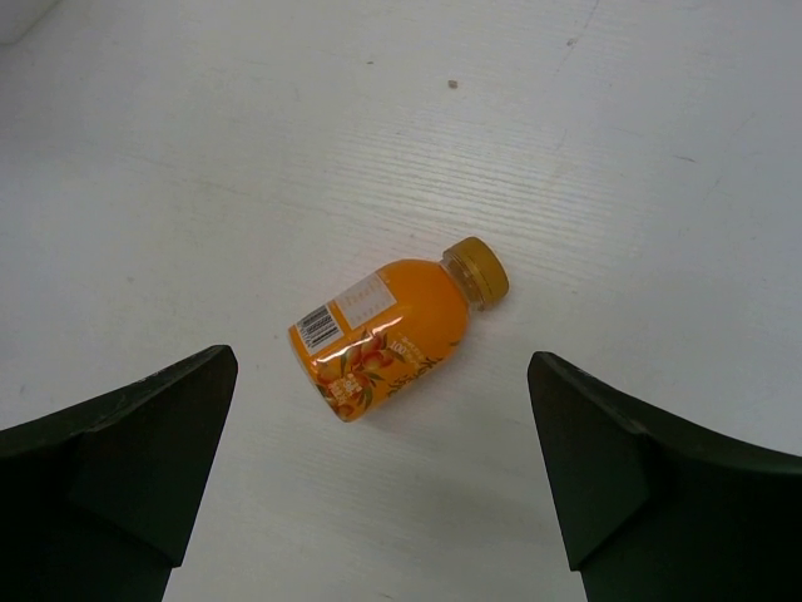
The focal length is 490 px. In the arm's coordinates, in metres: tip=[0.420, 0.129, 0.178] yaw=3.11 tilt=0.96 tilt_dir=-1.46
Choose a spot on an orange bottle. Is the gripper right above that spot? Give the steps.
Orange bottle: pixel (380, 335)
Where the gripper would land: (429, 352)
Offset right in the image ~ -0.023 m
Offset up in the image ~ 0.008 m
Image right, in the arm's axes = (cos(yaw), sin(yaw)) = (cos(3.11), sin(3.11)) = (-1.000, 0.032)
Image up, in the arm's axes = (-sin(yaw), cos(yaw)) = (-0.032, -1.000)
Move = offset right * image right + offset up * image up = -0.023 * (-1.000, 0.032) + 0.008 * (-0.032, -1.000) = (0.023, -0.009) m
Target = tip + move = (0.420, 0.129) + (0.023, -0.009) = (0.443, 0.120) m
Length of the move = sqrt(0.023**2 + (-0.009)**2) = 0.025 m
Lined up (within 0.02 m)? 0.025 >= 0.02, so no
